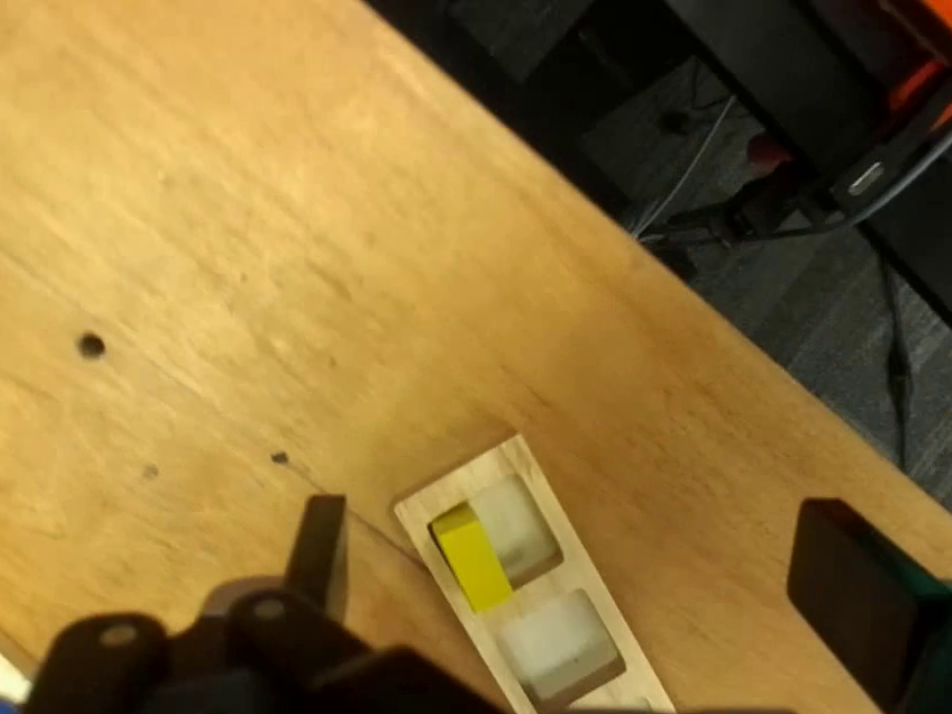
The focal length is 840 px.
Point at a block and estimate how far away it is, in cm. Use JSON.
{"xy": [472, 560], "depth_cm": 29.3}
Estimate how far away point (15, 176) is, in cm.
28.6
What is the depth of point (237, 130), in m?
0.289
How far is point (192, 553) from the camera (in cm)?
31.0
